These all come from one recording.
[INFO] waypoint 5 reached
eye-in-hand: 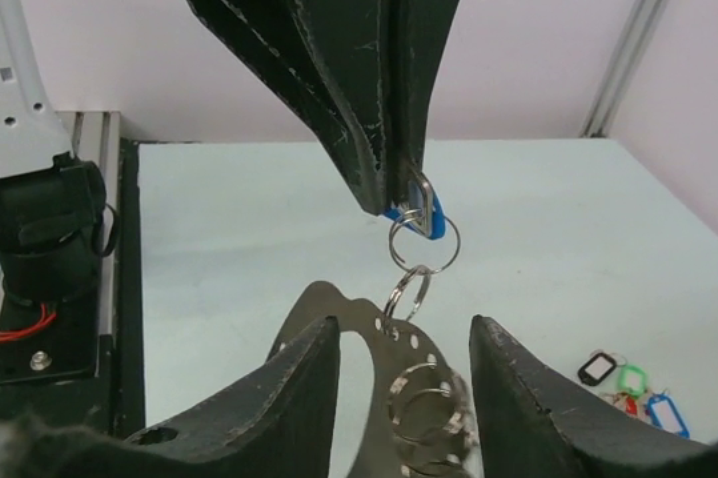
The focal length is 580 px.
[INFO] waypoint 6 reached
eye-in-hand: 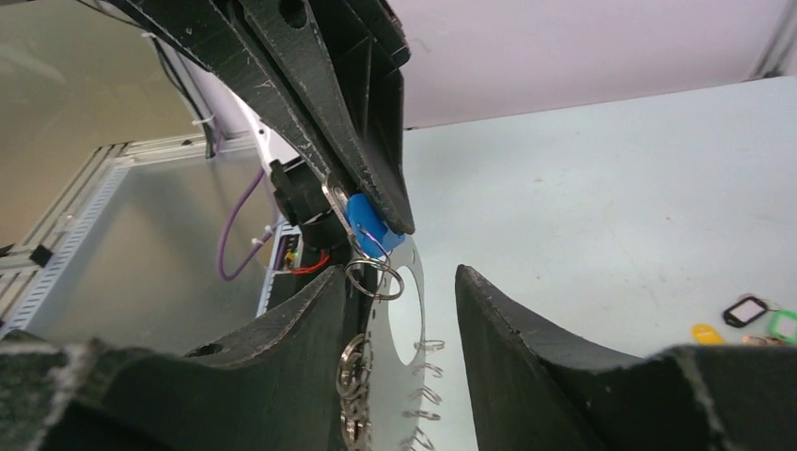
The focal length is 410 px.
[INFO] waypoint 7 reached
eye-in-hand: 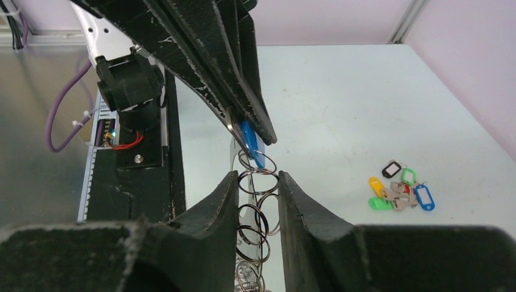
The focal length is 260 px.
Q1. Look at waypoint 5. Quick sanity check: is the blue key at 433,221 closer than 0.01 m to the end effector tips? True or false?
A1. false

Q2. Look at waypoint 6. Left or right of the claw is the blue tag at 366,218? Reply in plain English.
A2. Easy: left.

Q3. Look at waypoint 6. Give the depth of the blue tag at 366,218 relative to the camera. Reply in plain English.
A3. Estimated at 0.136 m.

